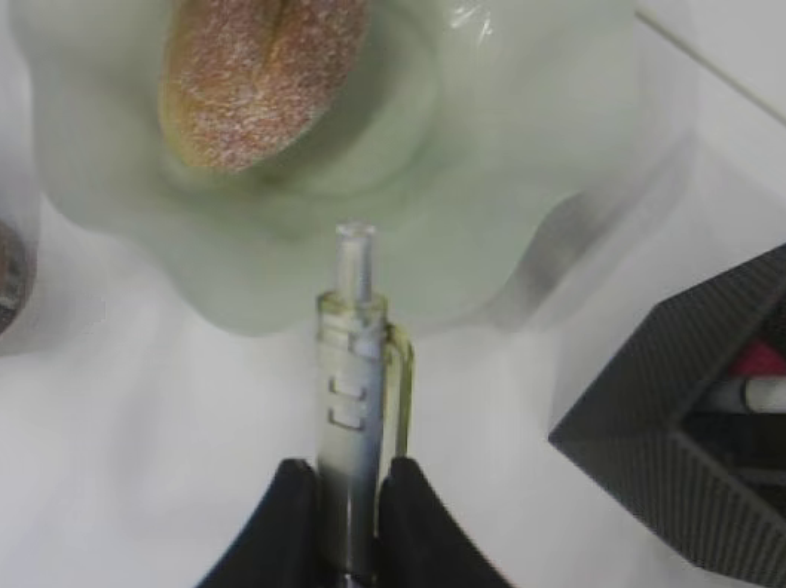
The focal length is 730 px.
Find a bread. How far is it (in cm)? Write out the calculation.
Pixel: (253, 67)
Endpoints: (161, 86), (339, 86)
Span in pixels = 339 − 161 = 178 px
Real span ≈ 6.2 cm
Depth = focal length × real span / span in pixels = 730 × 6.2 / 178 = 25.4 cm
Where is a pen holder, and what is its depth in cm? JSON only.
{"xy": [725, 486], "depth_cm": 17.8}
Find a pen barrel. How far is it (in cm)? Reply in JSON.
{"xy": [352, 330], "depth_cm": 10.7}
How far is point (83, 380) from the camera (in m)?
0.282
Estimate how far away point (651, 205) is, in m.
0.294
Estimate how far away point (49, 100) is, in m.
0.239
